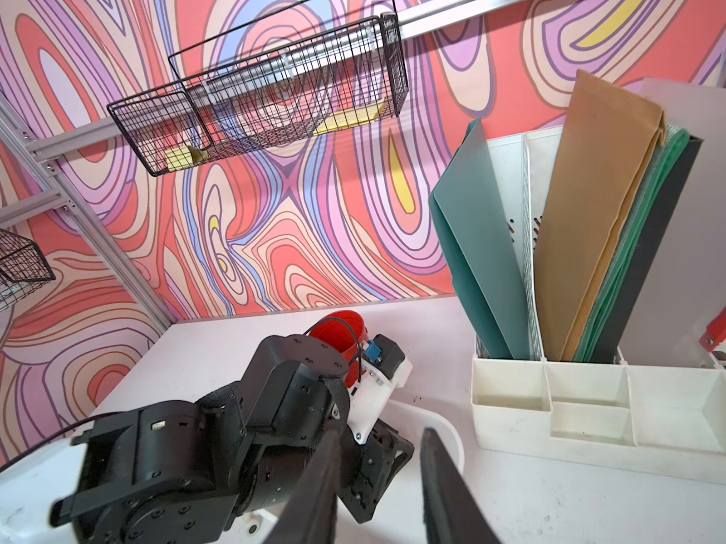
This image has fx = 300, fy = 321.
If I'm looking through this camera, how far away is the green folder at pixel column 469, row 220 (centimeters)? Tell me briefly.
37.2 cm, roughly.
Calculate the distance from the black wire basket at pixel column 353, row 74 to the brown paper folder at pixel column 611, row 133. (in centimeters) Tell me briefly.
Roughly 37.1 cm in a straight line.
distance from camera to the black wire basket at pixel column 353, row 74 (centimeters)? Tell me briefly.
48.7 cm, roughly.
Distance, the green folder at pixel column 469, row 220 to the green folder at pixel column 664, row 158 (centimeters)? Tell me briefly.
Close to 17.9 cm.
